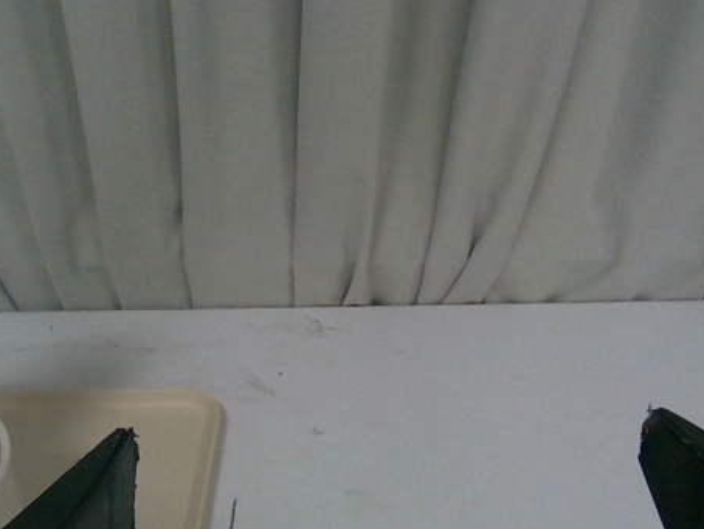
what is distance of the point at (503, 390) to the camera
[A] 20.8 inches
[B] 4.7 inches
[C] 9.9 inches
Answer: [A]
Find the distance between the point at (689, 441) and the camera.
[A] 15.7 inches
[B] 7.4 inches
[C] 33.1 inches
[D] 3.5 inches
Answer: [D]
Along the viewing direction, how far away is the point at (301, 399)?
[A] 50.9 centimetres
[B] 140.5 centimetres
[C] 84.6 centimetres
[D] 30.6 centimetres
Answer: [A]
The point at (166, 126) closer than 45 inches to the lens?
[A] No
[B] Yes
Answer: [B]
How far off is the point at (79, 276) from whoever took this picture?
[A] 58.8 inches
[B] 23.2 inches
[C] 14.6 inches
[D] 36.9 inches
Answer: [B]
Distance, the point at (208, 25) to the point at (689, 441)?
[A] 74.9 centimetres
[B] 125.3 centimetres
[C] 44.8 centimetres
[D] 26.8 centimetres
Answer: [C]
